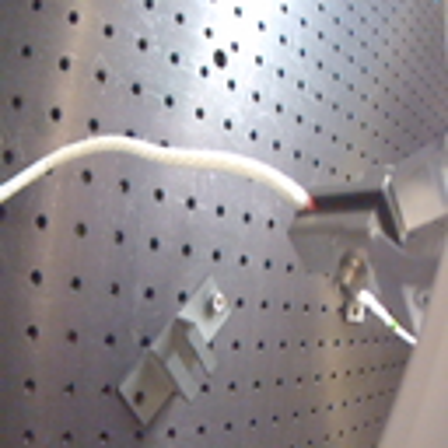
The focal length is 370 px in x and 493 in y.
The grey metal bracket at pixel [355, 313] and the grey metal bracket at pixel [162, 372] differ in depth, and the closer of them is the grey metal bracket at pixel [162, 372].
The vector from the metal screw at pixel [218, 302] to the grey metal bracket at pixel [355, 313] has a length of 17.6 cm.
